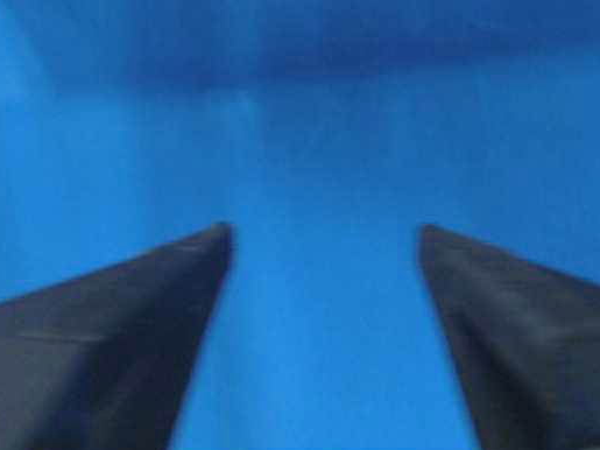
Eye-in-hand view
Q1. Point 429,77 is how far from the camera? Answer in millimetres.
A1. 270mm.

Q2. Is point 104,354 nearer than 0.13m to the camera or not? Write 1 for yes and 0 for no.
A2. 1

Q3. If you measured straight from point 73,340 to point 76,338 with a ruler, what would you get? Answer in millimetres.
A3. 1mm.

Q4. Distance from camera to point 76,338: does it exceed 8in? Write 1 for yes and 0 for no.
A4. 0

